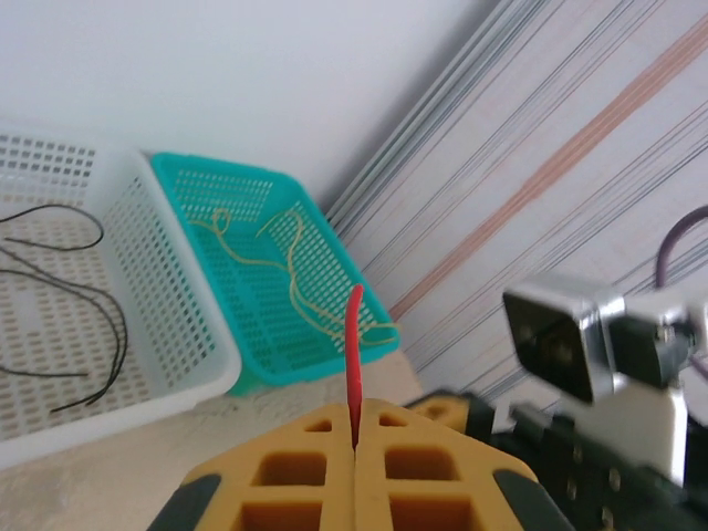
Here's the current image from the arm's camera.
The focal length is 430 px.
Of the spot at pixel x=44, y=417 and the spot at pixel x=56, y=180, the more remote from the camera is the spot at pixel x=56, y=180.
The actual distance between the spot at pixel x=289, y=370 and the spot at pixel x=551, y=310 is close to 474 mm.
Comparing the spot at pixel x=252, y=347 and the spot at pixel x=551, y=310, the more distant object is the spot at pixel x=252, y=347.
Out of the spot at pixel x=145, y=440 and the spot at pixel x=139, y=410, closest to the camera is the spot at pixel x=139, y=410.
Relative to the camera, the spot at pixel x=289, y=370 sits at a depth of 588 mm.
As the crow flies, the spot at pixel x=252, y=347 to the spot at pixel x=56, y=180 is 310 mm.
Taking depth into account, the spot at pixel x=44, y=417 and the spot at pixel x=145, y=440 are 90 mm apart.
